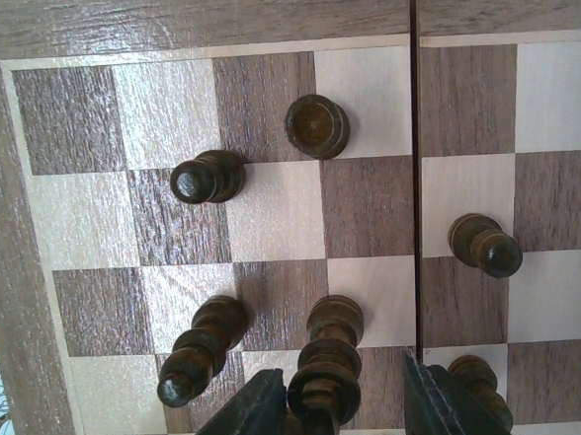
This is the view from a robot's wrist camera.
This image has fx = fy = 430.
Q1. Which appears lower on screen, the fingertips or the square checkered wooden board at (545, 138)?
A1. the fingertips

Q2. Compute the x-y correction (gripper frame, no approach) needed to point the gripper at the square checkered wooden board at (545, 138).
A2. right: 5.6 cm, up: 4.5 cm

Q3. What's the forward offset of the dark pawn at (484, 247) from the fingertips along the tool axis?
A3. about 2.5 cm

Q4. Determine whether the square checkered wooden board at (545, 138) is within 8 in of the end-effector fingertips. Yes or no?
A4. yes

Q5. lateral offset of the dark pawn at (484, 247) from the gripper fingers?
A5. right: 3.2 cm

